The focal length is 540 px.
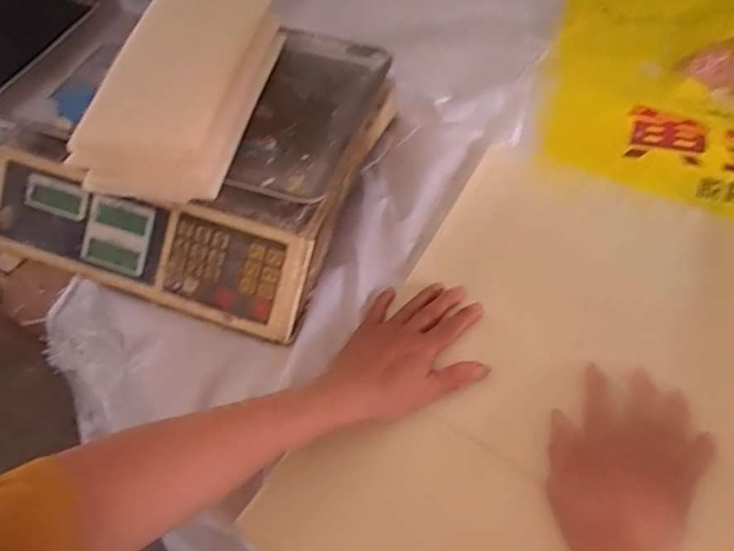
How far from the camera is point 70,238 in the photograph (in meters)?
0.52

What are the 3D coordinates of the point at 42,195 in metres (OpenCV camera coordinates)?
(-0.308, -0.076, 0.517)

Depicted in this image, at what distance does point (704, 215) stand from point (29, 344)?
3.873 feet

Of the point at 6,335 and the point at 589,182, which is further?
the point at 6,335

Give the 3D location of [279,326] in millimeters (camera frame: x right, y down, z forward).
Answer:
(-78, 46, 485)

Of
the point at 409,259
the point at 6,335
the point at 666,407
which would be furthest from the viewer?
the point at 6,335

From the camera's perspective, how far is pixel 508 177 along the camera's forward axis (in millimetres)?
603

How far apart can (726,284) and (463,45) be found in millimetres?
432

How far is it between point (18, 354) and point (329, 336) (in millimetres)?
921

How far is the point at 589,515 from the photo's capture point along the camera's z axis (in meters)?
0.37

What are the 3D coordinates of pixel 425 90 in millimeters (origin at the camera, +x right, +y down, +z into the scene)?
(68, -218, 651)

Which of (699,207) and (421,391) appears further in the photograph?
(699,207)

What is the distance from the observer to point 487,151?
621 millimetres

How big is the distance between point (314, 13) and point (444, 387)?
57.5cm

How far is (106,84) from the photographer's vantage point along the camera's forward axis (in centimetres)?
47.2

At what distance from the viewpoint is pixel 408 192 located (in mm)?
603

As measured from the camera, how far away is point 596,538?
355 mm

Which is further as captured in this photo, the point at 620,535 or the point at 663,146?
the point at 663,146

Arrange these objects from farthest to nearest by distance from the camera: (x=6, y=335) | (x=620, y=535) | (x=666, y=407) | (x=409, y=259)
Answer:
(x=6, y=335) > (x=409, y=259) > (x=666, y=407) > (x=620, y=535)

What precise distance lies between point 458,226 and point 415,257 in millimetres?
58

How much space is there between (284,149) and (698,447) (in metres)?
0.42

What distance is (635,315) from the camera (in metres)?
0.49

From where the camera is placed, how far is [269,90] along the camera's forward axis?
54.4 cm
